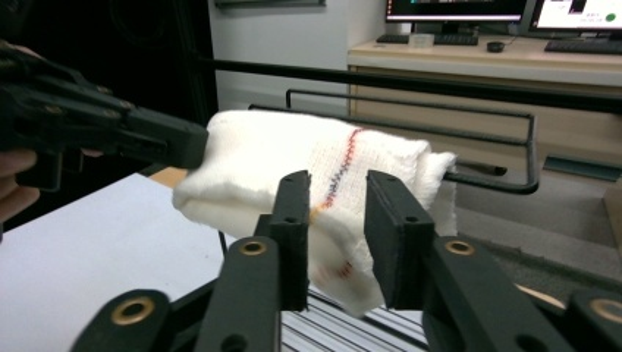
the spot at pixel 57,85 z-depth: 16.8 centimetres
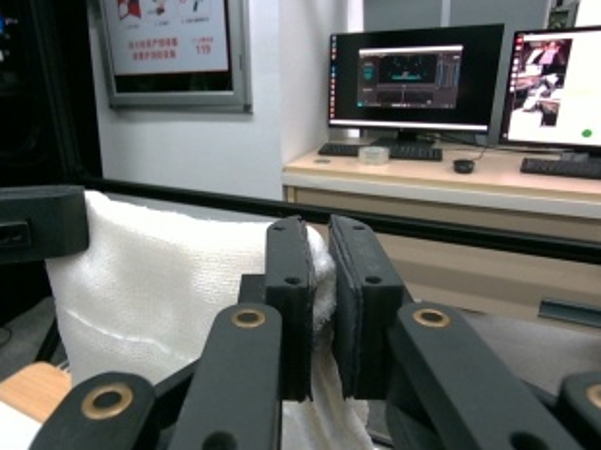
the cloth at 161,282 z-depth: 14.0 centimetres
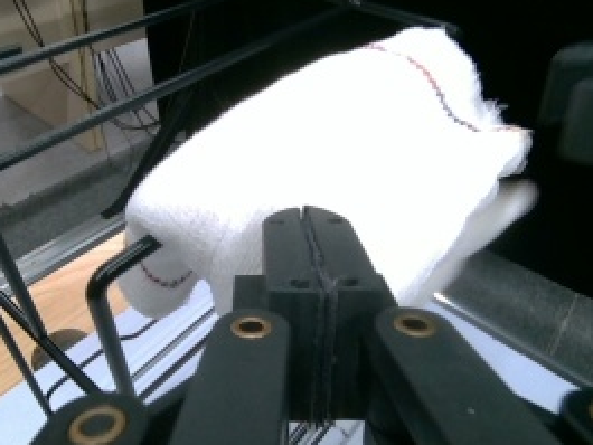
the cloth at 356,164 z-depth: 12.5 centimetres
